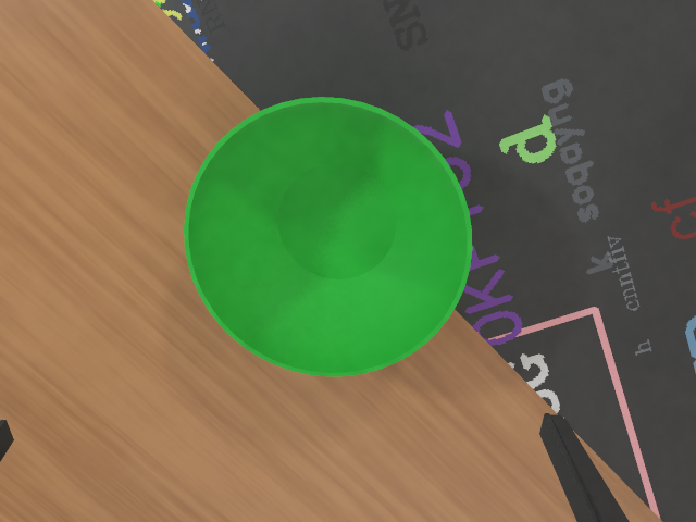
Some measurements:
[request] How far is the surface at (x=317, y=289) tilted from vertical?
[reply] 49°
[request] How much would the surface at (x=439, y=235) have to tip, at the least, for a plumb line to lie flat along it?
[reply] 37°
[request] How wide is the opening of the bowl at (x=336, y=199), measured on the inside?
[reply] 88 mm
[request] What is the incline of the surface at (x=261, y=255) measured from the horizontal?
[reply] 44°
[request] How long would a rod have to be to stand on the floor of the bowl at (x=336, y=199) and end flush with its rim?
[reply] 32 mm
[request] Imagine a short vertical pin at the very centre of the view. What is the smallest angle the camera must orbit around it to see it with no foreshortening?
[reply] 71°
